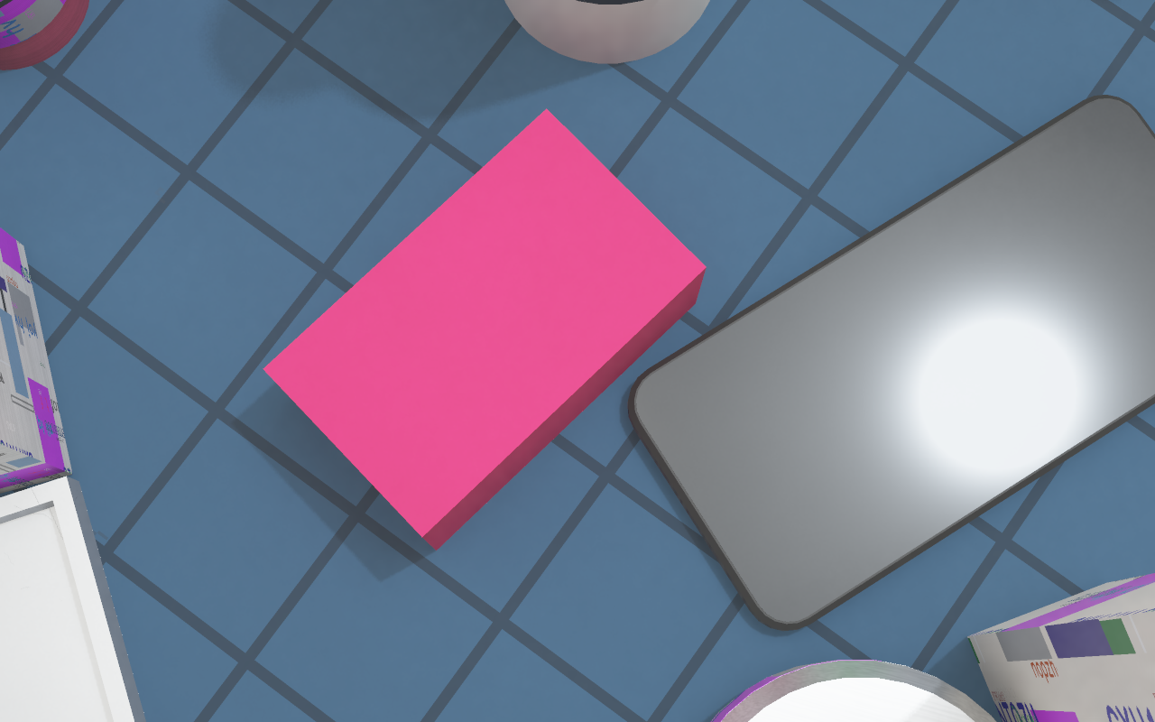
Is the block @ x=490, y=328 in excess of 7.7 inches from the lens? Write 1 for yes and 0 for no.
1
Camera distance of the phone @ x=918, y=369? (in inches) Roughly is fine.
About 17 inches.
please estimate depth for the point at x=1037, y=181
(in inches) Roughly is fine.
About 17 inches.
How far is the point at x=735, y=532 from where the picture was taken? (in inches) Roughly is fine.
About 17 inches.
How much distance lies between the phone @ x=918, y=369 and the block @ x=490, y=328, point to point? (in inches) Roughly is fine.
About 4 inches.
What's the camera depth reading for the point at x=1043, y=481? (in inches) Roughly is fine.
About 17 inches.
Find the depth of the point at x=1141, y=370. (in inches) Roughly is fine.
About 17 inches.
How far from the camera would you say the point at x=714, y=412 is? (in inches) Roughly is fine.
About 17 inches.
